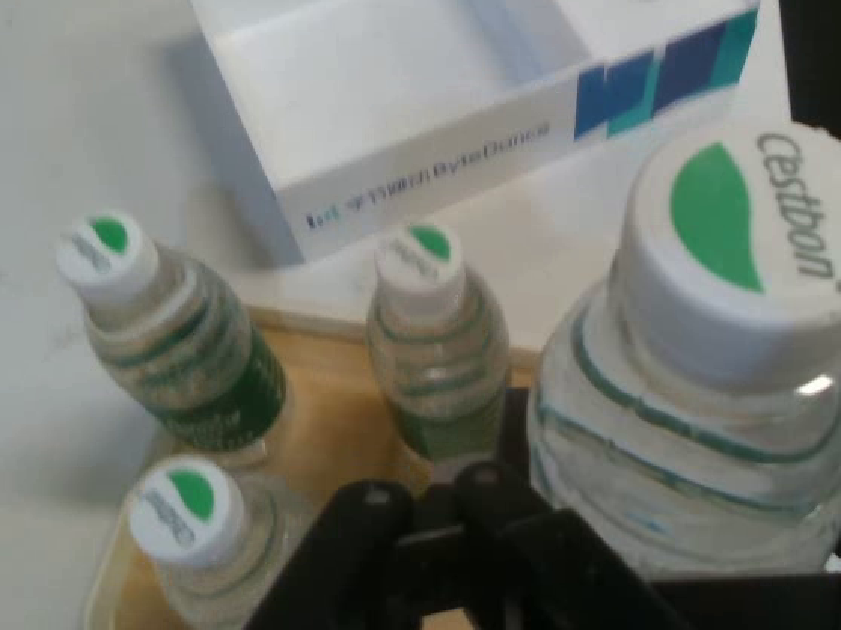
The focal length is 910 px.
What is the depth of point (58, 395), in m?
0.504
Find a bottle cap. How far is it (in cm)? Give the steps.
Position in the image: (106, 253)
Edge pixels: (77, 221), (136, 293)
Size in pixels = √((136 − 77)² + (293 − 221)²) = 93 px
True size ≈ 3.3 cm
Distance from the camera = focal length × true size ÷ size in pixels = 910 × 3.3 ÷ 93 = 32.3 cm
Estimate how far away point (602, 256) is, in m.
0.533
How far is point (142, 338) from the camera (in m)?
0.349
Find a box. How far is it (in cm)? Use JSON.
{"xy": [413, 58], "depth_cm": 60.7}
